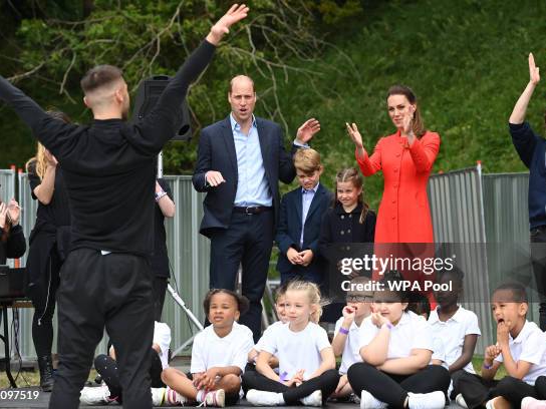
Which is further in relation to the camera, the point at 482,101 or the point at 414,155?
the point at 482,101

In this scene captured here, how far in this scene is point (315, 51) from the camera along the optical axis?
36125 millimetres

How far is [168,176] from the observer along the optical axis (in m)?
23.8

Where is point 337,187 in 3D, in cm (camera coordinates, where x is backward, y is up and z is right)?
(-1719, 11, 44)

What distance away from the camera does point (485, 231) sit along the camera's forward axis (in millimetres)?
21718

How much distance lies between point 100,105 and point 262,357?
4766 mm

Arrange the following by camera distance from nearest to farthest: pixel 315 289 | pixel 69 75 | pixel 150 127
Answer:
pixel 150 127
pixel 315 289
pixel 69 75

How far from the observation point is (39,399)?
15.9 metres

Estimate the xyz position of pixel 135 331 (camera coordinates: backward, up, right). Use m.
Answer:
(-11.10, -0.55, -0.60)

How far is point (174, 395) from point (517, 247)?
340 centimetres

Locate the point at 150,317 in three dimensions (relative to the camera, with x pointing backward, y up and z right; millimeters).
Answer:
(-11250, -498, -543)

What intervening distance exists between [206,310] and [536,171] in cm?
230

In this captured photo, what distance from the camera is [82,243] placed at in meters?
11.3

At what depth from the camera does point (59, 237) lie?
16.4 metres

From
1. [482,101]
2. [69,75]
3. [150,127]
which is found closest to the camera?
[150,127]

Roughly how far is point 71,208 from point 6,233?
6489mm

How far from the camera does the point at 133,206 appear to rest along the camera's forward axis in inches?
441

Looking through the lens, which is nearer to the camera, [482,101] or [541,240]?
[541,240]

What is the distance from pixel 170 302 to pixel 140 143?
12.2 meters

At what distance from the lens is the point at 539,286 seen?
16.2m

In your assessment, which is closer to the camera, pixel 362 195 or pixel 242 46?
pixel 362 195

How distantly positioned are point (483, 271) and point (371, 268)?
7.03 feet

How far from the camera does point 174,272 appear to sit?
23.1 m
